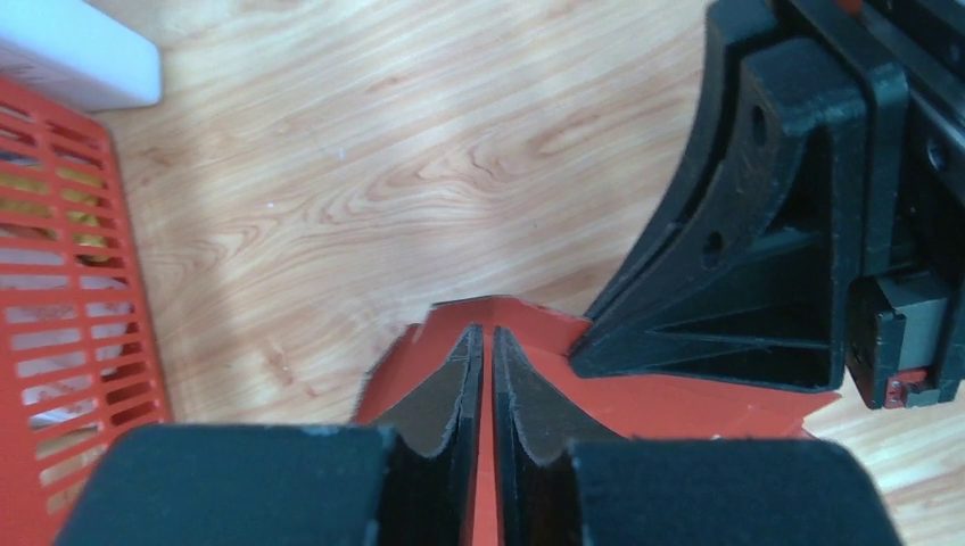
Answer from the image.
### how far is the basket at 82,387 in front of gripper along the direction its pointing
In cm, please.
5.2 centimeters or so.

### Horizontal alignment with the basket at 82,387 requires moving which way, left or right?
Looks like left.

